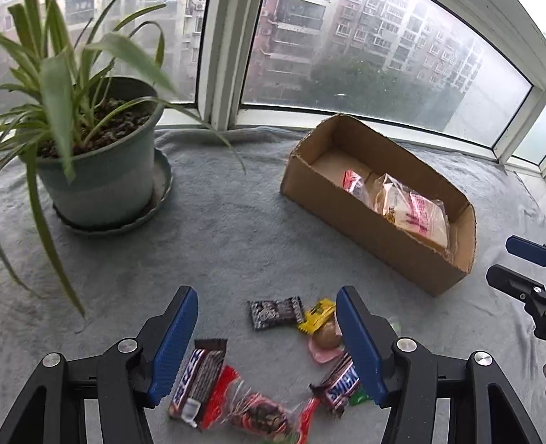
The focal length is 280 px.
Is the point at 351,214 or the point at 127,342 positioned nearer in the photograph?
the point at 127,342

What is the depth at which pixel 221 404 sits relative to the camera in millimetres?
173

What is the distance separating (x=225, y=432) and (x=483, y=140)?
3.036 ft

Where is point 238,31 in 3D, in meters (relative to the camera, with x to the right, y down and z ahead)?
(-0.038, -0.218, 0.262)

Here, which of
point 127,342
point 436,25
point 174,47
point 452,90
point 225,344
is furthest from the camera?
point 452,90

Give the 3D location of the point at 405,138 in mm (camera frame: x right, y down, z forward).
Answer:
(278, -172, 514)

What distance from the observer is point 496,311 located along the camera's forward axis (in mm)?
305

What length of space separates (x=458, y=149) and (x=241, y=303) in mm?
662

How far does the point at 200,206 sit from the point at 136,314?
0.456 feet

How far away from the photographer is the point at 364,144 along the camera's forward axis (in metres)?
0.407

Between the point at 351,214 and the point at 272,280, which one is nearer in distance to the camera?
the point at 272,280

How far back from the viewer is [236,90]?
35.2cm

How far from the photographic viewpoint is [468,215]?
0.339 meters

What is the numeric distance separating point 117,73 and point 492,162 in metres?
0.981

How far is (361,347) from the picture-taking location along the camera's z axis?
0.082 metres

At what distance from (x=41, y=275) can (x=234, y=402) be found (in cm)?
22.1

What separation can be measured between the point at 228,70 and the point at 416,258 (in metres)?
0.313

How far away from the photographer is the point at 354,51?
14.80 inches

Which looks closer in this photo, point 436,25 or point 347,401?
point 347,401

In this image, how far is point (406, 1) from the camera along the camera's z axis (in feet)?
0.985

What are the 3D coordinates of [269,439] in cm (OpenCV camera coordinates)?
(-0.1, 16.5, 16.2)

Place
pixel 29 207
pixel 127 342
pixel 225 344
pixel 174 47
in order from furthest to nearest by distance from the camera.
pixel 174 47 > pixel 29 207 > pixel 225 344 > pixel 127 342

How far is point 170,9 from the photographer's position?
0.261 meters
